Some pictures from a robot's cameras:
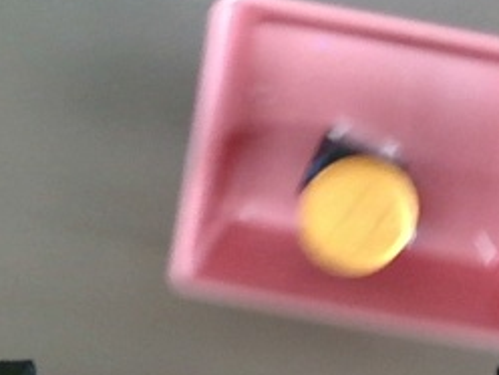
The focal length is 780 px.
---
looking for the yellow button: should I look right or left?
right
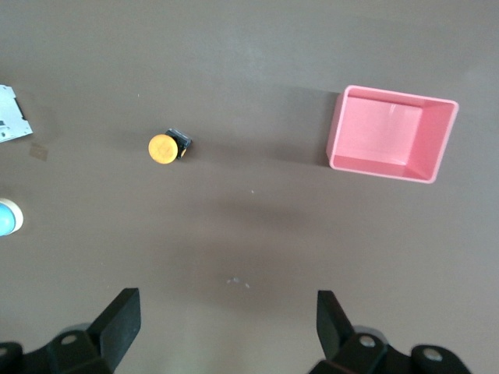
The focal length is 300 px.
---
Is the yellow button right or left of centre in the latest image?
left
